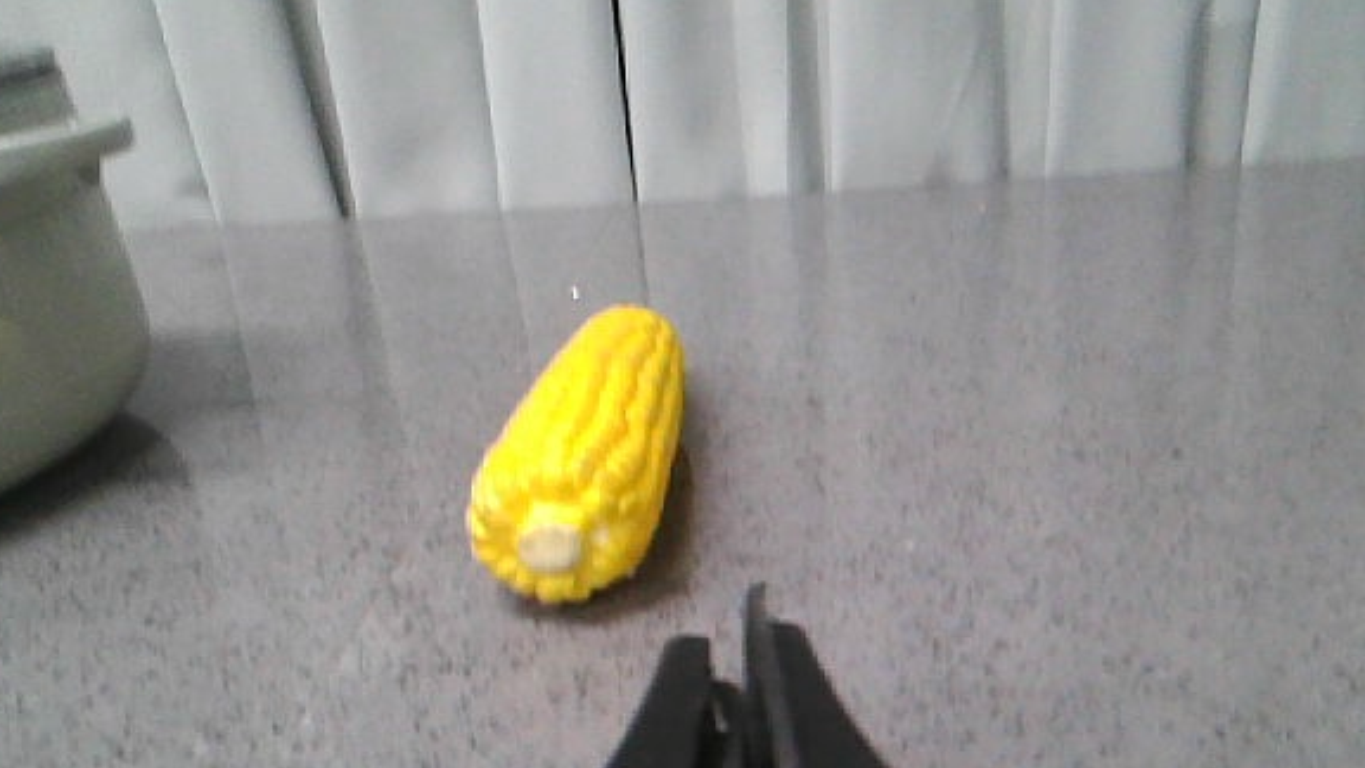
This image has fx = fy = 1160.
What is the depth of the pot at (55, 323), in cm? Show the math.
True size: about 13.2 cm
Edge pixels: (56, 72), (56, 458)
Apparent size = 458 - 72 = 386 px
Distance = focal length * true size / apparent size = 1160 * 13.2 / 386 = 39.7 cm
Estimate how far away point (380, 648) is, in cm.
30.5
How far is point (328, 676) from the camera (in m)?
0.294
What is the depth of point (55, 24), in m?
0.738
